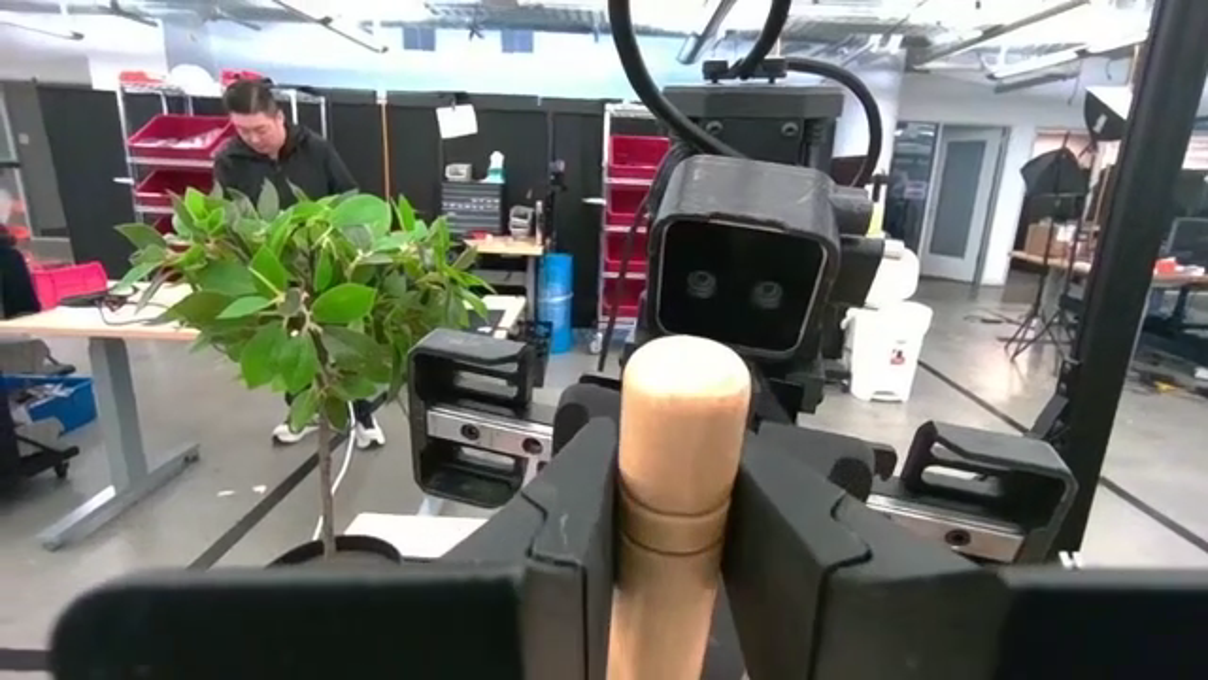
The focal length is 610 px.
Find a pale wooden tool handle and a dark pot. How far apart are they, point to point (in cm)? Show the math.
Pale wooden tool handle: pixel (686, 393), depth ≈ 7.5 cm
Dark pot: pixel (363, 550), depth ≈ 57.9 cm
Offset across the image ≈ 30.8 cm
Depth offset = 57.9 − 7.5 = 50.4 cm
Total distance = √(offset across the image² + depth offset²) = √(30.8² + 50.4²) = 59.1 cm
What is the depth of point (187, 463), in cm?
264.2
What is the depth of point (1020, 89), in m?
5.144
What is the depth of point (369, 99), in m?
4.500
